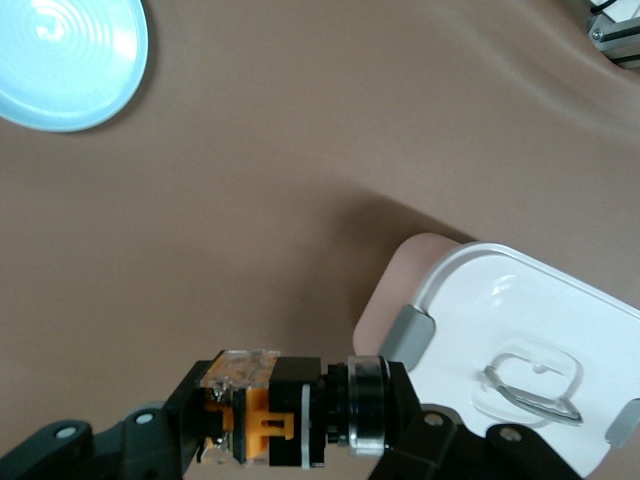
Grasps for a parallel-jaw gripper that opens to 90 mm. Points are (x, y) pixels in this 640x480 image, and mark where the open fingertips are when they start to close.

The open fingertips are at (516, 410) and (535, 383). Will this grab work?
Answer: Yes

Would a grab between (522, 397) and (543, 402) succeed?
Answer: No

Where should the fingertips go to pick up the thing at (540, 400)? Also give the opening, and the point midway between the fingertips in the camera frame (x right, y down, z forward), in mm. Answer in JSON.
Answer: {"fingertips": [[521, 418], [546, 380]], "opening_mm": 49, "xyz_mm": [218, 162, 399]}

